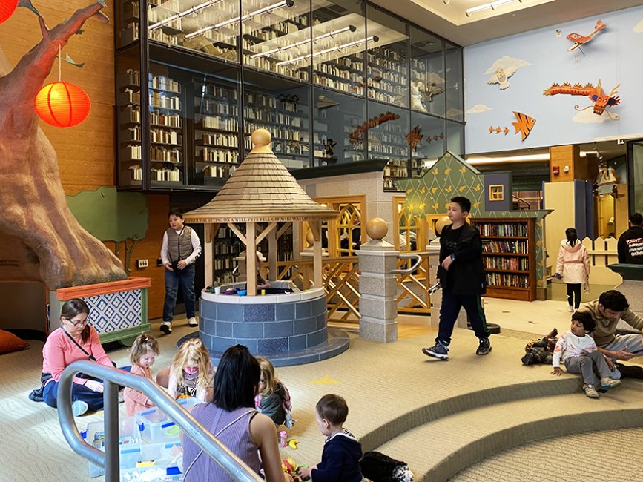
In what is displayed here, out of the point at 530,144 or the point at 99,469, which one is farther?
the point at 530,144

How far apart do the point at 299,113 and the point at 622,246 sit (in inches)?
228

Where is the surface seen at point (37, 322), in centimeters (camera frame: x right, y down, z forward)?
(-361, 104, 656)

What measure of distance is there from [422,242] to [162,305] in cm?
461

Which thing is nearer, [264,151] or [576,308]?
[264,151]

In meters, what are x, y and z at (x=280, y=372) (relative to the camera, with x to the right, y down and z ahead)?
(-0.38, 1.21, 4.78)

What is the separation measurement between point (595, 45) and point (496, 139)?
2.83 meters

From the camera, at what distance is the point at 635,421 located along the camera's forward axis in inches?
167

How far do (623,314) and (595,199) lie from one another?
9.80 meters

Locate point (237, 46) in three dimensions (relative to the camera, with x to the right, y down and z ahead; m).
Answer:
(-1.38, -3.20, 8.55)

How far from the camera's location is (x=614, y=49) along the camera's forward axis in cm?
1127

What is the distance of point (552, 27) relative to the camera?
12.2 meters

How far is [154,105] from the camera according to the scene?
7.40 m

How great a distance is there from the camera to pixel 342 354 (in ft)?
17.4

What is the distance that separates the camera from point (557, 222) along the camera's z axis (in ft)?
37.5

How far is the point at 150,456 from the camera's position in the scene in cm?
279

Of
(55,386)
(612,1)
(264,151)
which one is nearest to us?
(55,386)

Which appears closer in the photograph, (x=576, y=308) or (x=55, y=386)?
(x=55, y=386)

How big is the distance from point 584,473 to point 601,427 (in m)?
0.87

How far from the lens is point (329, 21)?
34.7 ft

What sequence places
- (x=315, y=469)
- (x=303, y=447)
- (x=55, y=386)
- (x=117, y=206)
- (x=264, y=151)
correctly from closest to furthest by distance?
(x=315, y=469)
(x=303, y=447)
(x=55, y=386)
(x=264, y=151)
(x=117, y=206)

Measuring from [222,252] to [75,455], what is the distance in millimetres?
6238

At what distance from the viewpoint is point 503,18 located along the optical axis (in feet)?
39.0
